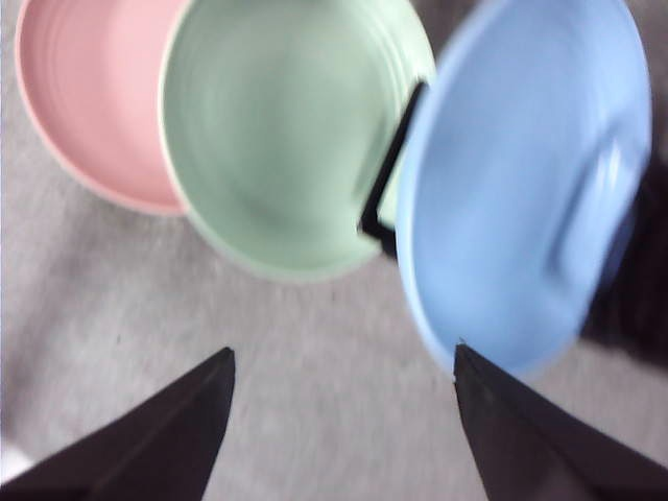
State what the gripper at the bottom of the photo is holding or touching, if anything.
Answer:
The gripper's fingers are open and aren't holding anything.
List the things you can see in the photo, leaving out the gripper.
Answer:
Pink, green and blue plates, black objects, grey surface
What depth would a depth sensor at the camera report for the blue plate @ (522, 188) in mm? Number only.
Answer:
265
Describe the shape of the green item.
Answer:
Round and shallow
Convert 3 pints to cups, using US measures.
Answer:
6 cups
